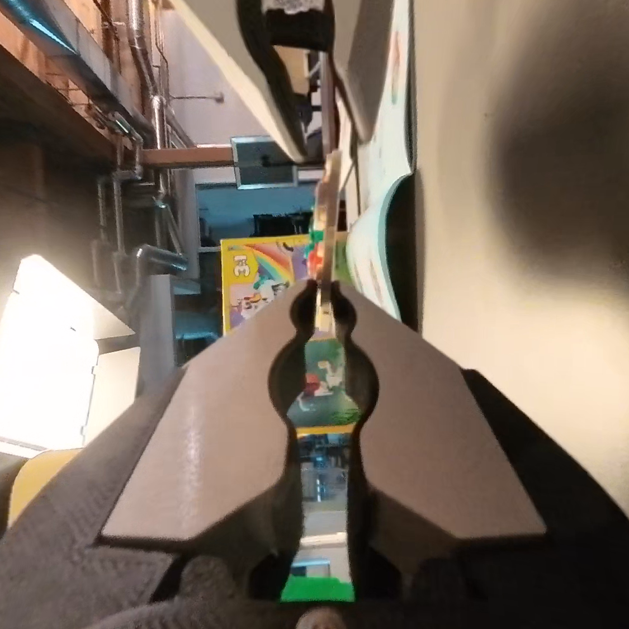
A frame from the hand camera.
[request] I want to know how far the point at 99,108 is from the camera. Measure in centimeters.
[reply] 469.9 cm.
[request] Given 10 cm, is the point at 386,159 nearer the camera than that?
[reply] No.
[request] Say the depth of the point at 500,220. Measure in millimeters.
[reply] 138 mm.
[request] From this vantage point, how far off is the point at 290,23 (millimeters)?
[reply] 2065 mm.
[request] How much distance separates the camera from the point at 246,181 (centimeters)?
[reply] 226.7 cm.
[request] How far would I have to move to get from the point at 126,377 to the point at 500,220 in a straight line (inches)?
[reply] 28.8 in.
